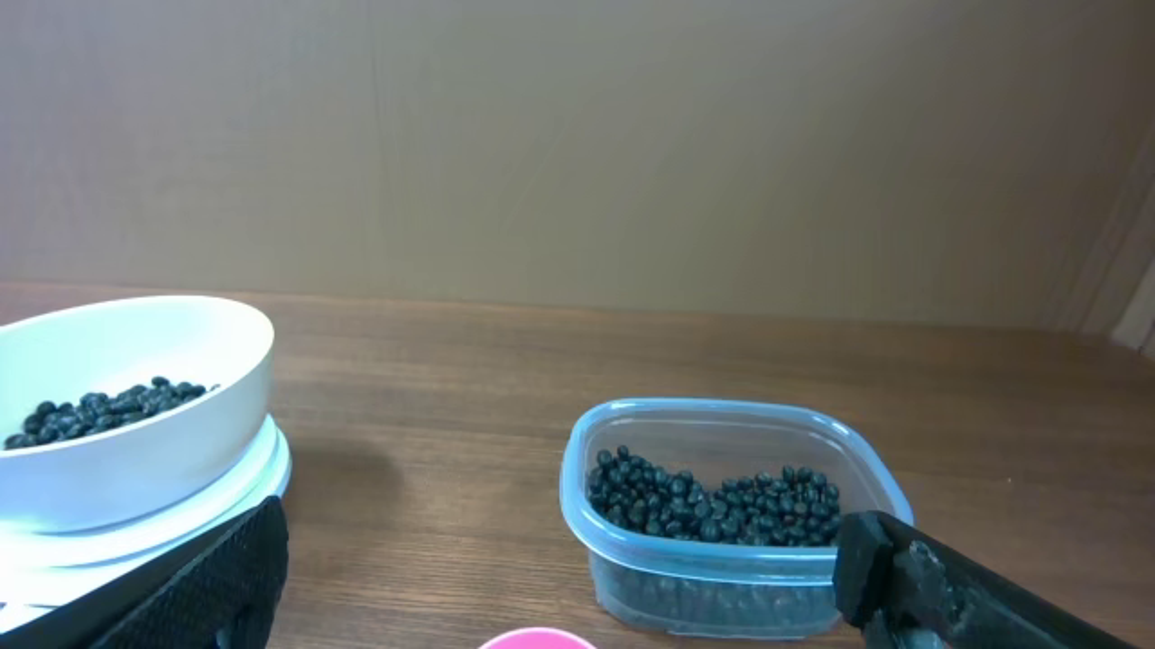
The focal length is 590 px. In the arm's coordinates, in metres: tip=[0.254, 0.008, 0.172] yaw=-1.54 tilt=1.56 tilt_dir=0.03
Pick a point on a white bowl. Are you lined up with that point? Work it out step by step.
White bowl: pixel (82, 484)
Where the gripper would land if it went straight down: below the image
Offset right in the image ~ -0.213 m
Offset up in the image ~ 0.126 m
Image right, in the arm's axes = (cos(yaw), sin(yaw)) = (cos(-1.54), sin(-1.54)) = (0.031, -1.000)
Image up, in the arm's axes = (-sin(yaw), cos(yaw)) = (1.000, 0.031)
Move = offset right * image right + offset up * image up = -0.213 * (0.031, -1.000) + 0.126 * (1.000, 0.031) = (0.119, 0.217) m
Goal = tip + move = (0.254, 0.008) + (0.119, 0.217) = (0.373, 0.225) m
Length of the move = sqrt(0.119**2 + 0.217**2) = 0.247 m
Lined up (within 0.02 m)? 0.247 >= 0.02, so no
